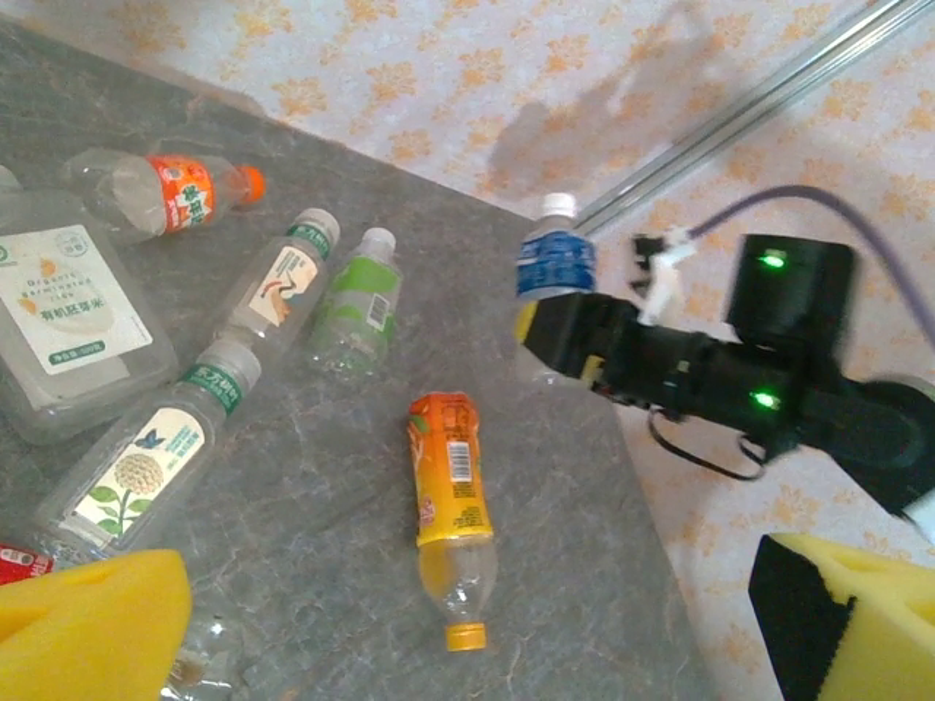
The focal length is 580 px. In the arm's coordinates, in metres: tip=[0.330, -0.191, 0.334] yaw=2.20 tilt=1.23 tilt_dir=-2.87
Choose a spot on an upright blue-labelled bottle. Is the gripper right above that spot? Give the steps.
Upright blue-labelled bottle: pixel (555, 267)
Going straight down, the gripper lands at: (23, 698)
Error right in the picture ~ 0.215 m
Error up in the picture ~ 0.295 m
Picture right, in the arm's axes = (cos(yaw), sin(yaw)) = (cos(2.20), sin(2.20)) = (-0.589, 0.808)
Picture up, in the arm's axes = (-sin(yaw), cos(yaw)) = (-0.808, -0.589)
Move = error right * picture right + error up * picture up = 0.215 * (-0.589, 0.808) + 0.295 * (-0.808, -0.589) = (-0.365, 0.000) m
Target = tip + move = (0.330, -0.191) + (-0.365, 0.000) = (-0.035, -0.191) m
Length of the move = sqrt((-0.365)**2 + 0.000**2) = 0.365 m
Lined up (within 0.02 m)? 0.365 >= 0.02, so no
